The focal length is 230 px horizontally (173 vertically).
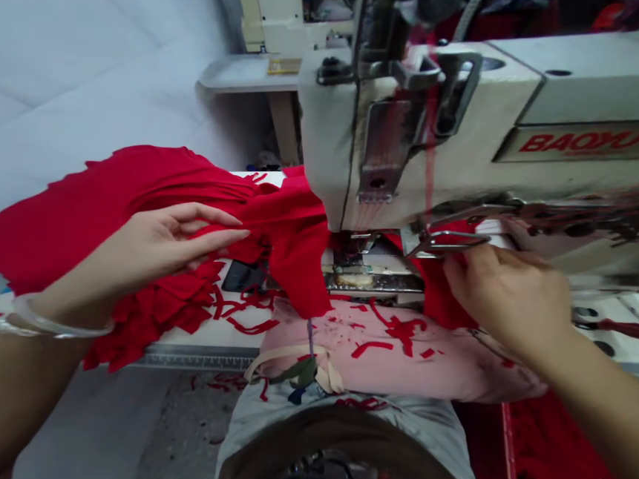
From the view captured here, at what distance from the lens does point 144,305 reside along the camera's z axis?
11.34 inches

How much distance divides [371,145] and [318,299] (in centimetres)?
20.4

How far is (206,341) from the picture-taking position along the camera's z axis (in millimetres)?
298

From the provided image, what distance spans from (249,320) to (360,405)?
30.4 centimetres

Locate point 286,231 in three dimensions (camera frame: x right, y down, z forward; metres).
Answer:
(-0.039, -0.013, 0.275)

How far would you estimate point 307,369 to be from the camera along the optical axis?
0.269 m

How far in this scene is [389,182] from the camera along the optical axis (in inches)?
4.96

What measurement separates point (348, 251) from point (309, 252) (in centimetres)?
5.4

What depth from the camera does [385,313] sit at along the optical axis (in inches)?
12.14

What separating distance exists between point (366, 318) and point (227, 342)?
0.193 m

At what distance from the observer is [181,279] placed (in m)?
0.302

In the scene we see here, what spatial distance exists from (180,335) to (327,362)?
0.207m

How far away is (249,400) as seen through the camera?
1.235ft

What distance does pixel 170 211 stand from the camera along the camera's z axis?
195 millimetres

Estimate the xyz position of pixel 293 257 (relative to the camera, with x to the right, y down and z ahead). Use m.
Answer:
(-0.029, 0.027, 0.255)

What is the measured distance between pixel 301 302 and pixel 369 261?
10.1cm

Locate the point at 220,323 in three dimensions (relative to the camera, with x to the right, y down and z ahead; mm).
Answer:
(-141, 159, 314)

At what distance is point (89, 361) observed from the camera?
0.286 m
